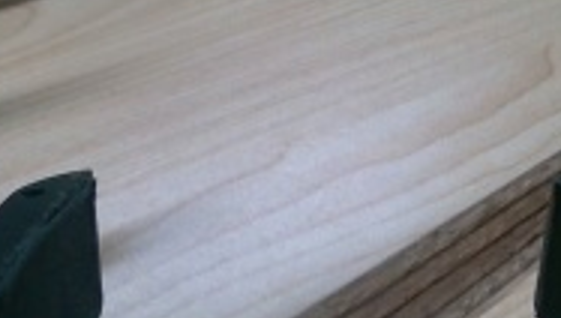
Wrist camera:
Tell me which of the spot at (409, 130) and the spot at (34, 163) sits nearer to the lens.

The spot at (34, 163)

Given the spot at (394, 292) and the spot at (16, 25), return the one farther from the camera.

The spot at (16, 25)

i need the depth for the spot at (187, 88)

Approx. 22.5 cm

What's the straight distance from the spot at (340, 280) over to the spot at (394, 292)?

Approx. 1.6 cm

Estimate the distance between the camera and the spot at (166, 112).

Approx. 21.7 cm

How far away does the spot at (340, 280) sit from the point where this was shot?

Approx. 19.4 cm

